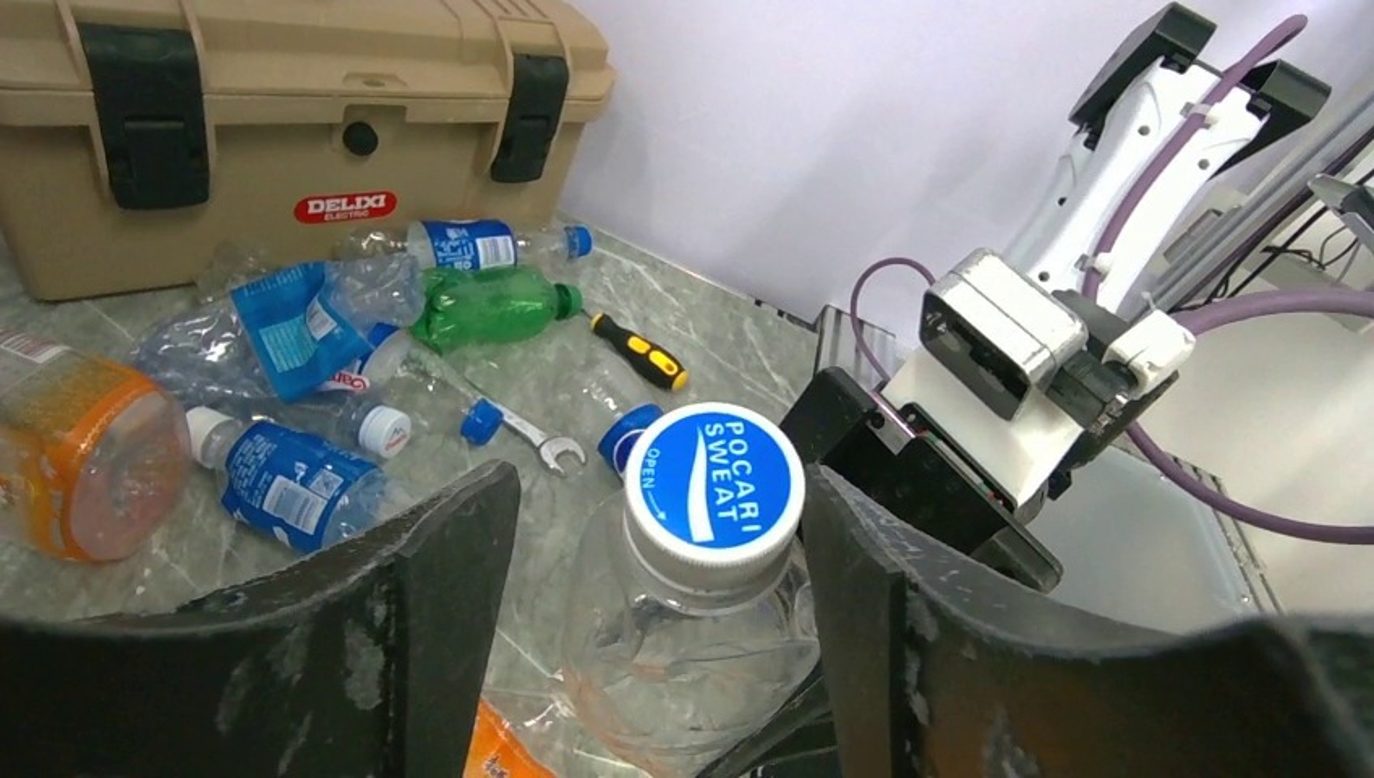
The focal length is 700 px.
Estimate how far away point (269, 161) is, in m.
0.477
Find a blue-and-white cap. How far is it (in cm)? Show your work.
Position in the image: (713, 470)
Edges: (714, 404), (714, 590)
Apparent size = 590 − 404 = 186 px
Actual size ≈ 3.0 cm
Depth = focal length × actual size / apparent size = 700 × 3.0 / 186 = 11.3 cm
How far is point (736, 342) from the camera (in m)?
0.730
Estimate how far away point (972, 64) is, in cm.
65.4
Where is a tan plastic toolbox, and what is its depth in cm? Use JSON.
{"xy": [255, 120], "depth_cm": 43.5}
